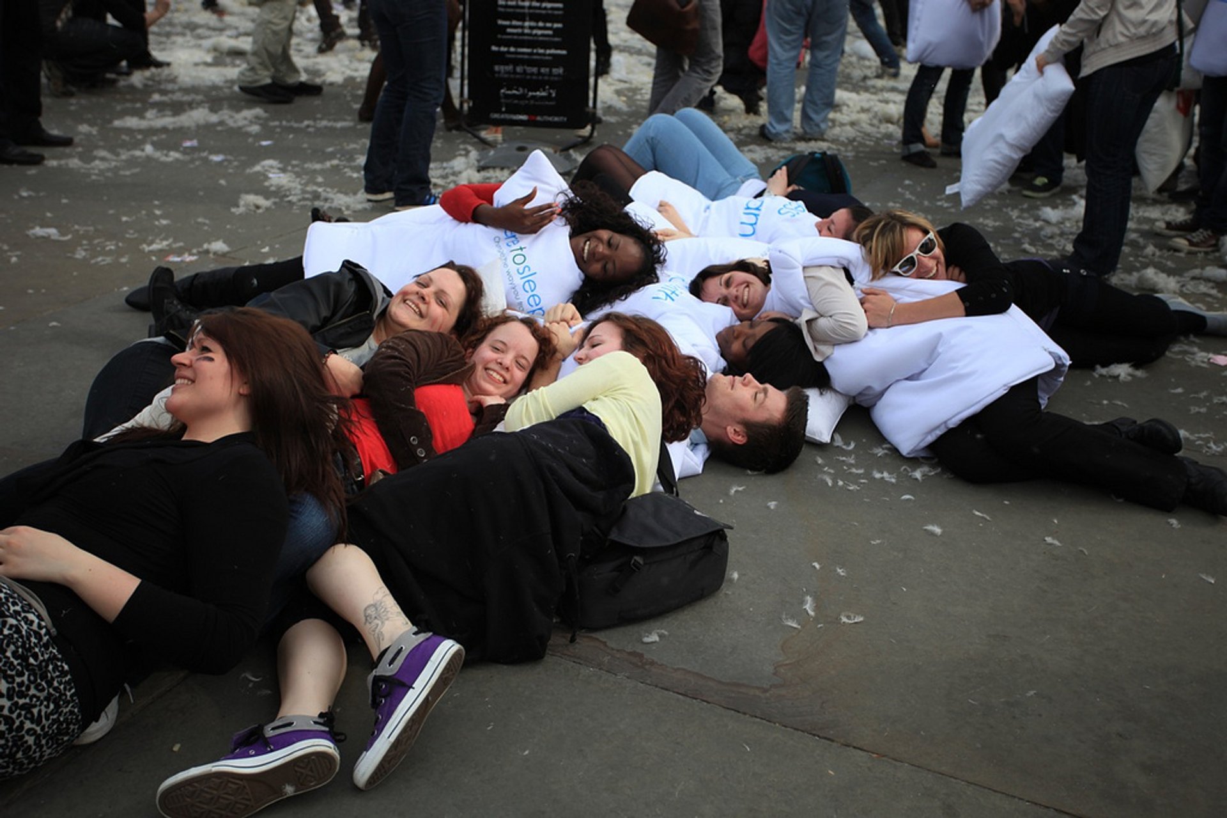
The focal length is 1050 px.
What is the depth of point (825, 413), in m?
3.576
